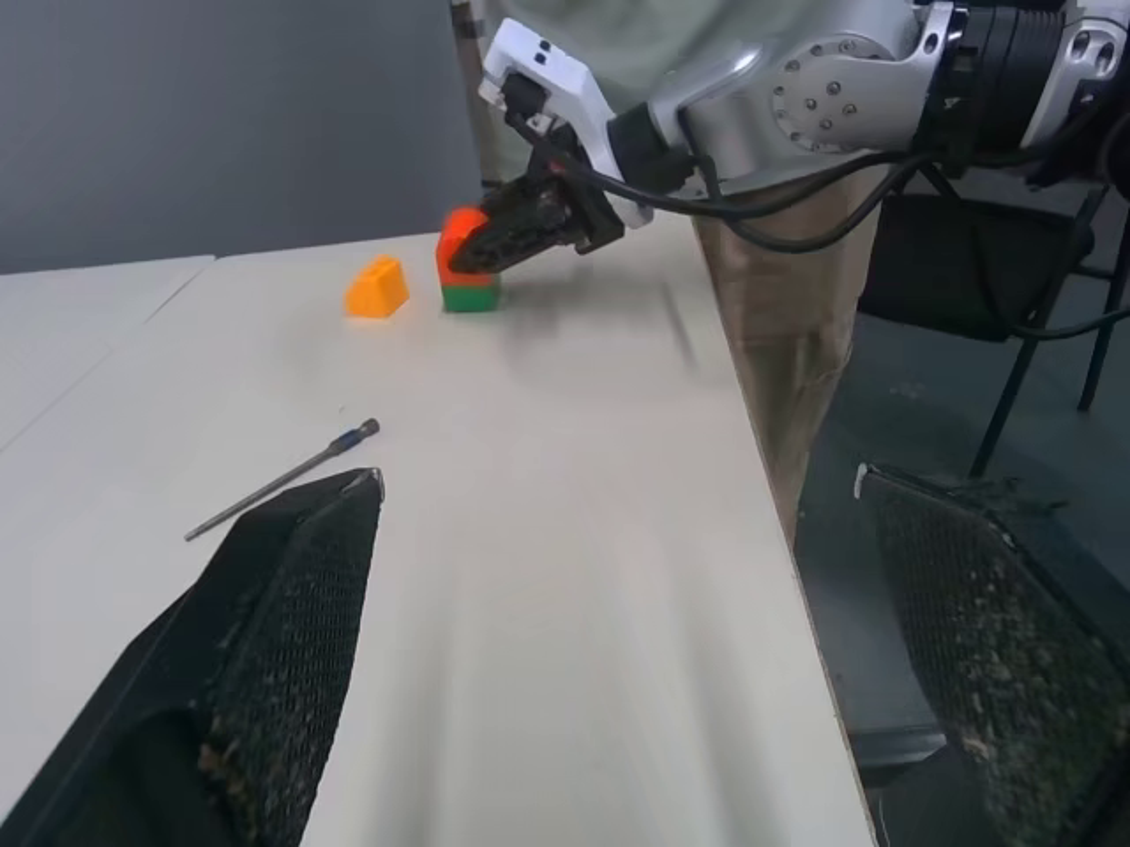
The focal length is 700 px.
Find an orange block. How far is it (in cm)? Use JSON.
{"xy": [378, 292], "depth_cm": 43.7}
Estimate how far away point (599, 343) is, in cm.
38.3
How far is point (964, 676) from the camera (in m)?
0.077
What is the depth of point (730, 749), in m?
0.194
